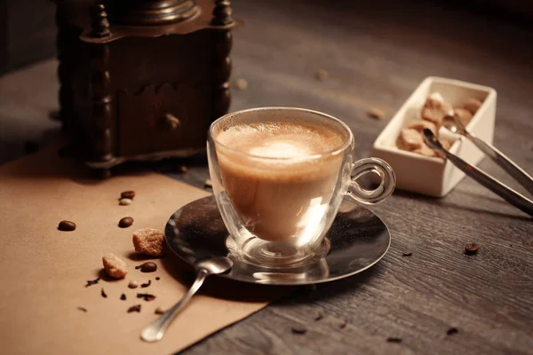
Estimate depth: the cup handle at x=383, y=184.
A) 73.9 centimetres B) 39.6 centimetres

A)

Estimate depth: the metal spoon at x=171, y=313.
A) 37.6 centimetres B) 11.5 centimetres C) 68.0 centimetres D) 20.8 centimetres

C)

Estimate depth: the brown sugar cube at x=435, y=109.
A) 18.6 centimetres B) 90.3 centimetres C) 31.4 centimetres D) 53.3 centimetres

B)

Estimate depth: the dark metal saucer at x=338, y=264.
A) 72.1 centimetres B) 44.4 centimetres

A)

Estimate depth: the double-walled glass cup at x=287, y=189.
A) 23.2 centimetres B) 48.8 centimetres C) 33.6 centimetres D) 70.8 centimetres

D)

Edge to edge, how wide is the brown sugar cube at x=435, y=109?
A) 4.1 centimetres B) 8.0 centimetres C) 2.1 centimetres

C)

